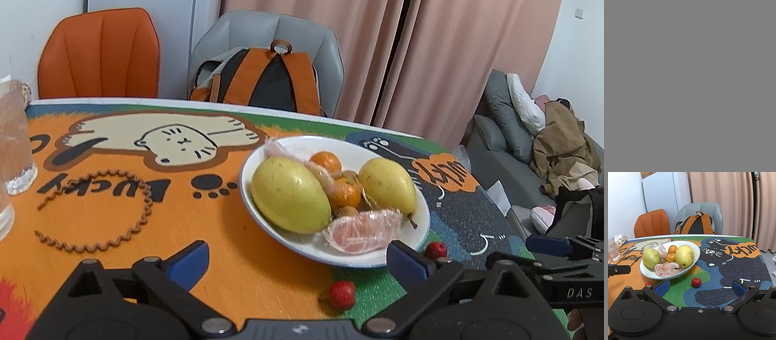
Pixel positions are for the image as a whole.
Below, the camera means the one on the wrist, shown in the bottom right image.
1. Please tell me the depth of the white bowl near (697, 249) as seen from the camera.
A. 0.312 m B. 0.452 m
A
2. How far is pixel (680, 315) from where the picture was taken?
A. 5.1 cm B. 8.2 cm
A
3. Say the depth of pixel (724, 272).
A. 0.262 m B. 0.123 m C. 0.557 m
A
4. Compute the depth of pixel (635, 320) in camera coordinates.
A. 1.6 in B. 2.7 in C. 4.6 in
A
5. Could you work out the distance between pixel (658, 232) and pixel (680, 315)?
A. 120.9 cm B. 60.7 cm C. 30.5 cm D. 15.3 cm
A
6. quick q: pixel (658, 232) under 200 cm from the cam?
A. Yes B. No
A
